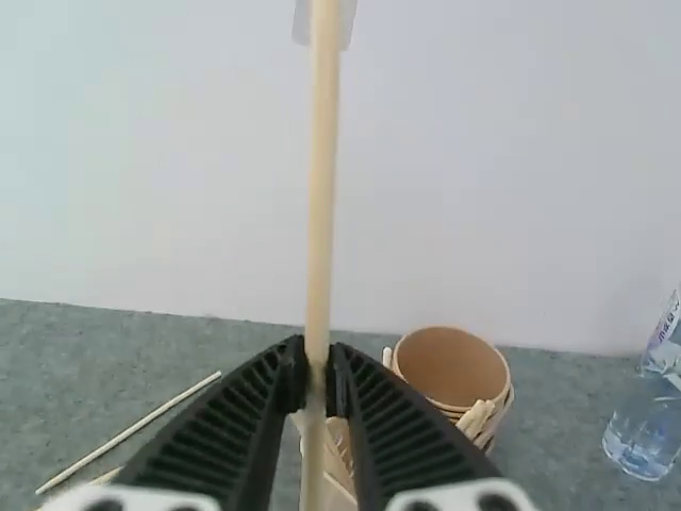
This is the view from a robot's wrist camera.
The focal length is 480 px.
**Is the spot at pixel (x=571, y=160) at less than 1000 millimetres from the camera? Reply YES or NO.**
YES.

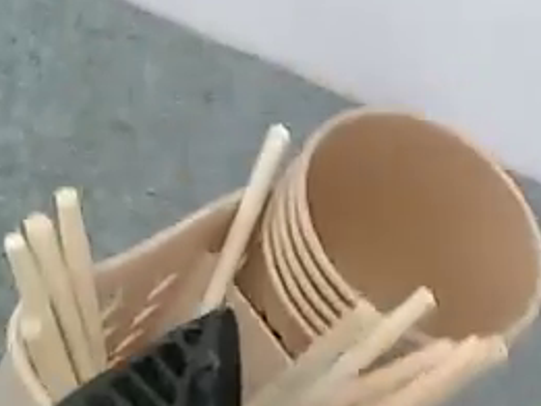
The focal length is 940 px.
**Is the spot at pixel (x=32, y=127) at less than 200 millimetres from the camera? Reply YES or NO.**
NO.

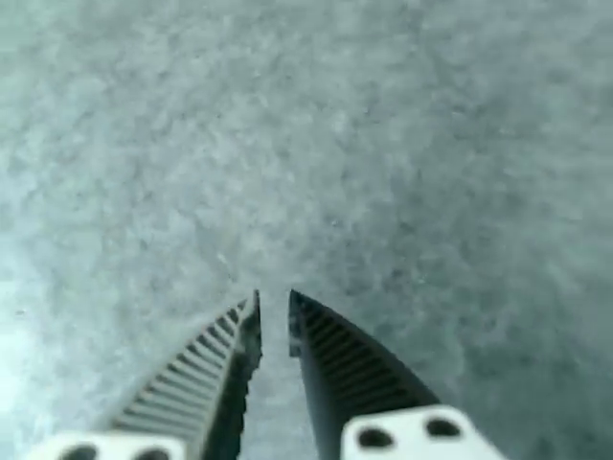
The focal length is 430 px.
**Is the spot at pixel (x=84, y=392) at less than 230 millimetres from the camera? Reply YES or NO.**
YES.

